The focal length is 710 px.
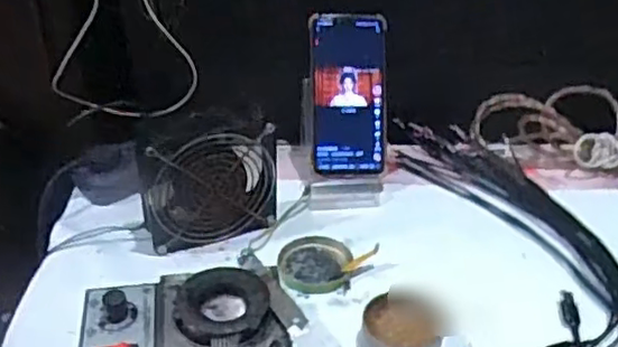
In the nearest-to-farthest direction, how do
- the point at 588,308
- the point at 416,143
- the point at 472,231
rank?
1. the point at 588,308
2. the point at 472,231
3. the point at 416,143

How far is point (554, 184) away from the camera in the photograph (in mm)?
746

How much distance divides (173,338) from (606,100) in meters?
0.540

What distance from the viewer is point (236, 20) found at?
29.48 inches

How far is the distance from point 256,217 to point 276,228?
0.072ft

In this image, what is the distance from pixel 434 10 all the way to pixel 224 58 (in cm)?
25.4

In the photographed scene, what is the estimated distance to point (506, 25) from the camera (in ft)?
2.670

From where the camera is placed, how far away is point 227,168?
63.5cm

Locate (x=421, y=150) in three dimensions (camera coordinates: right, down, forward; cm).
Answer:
(12.2, -2.5, 77.5)

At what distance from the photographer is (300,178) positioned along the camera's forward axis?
2.519ft

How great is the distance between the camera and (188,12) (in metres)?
0.710

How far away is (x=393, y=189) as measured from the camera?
732mm

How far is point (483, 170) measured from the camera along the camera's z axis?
75.5 centimetres

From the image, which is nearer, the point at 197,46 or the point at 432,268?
the point at 432,268

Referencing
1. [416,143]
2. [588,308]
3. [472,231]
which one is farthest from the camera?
[416,143]

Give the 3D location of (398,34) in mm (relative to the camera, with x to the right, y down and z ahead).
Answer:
(105, -163, 832)

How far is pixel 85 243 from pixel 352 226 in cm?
24.6

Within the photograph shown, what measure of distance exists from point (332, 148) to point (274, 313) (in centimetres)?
23.4

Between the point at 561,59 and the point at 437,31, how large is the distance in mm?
142

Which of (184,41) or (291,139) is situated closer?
(184,41)

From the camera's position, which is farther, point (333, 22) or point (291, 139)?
point (291, 139)

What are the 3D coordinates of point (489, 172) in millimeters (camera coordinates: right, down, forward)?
(191, -1, 753)

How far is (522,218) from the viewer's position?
0.694 meters
